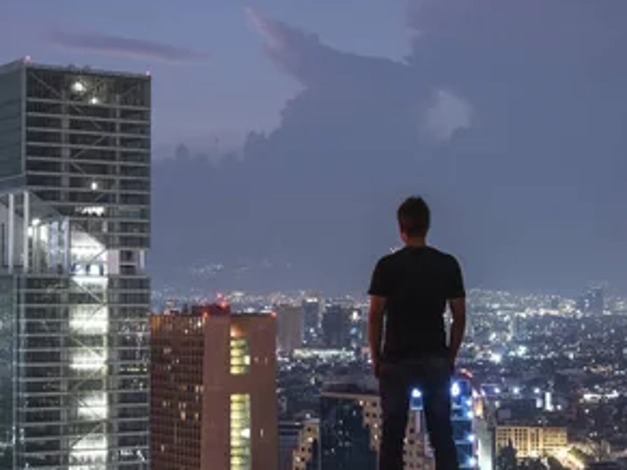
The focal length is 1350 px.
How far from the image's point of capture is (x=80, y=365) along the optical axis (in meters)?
69.3

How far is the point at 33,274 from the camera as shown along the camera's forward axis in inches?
2716

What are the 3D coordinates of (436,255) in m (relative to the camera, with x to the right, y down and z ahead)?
(0.57, 0.10, 6.30)

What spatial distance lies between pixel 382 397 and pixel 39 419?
6423 cm

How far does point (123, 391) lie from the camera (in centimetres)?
7028

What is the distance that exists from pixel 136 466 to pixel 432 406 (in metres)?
65.2

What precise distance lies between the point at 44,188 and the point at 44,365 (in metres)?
9.51

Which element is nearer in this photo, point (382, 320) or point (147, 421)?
point (382, 320)

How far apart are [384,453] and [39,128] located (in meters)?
68.2

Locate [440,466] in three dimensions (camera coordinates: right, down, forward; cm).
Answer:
(58, 106, 623)

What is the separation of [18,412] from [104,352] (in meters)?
5.21

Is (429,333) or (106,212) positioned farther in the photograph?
(106,212)

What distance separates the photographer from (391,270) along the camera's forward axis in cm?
632

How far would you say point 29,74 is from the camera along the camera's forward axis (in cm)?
7237

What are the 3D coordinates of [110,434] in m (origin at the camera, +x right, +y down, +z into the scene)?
(-10.27, 10.11, 69.21)

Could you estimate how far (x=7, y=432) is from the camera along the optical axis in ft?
223

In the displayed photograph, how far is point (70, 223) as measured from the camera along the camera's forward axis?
71069 millimetres

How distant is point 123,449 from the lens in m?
69.5

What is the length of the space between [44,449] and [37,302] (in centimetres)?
734

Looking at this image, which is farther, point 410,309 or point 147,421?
point 147,421

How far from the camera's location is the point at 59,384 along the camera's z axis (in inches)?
2710
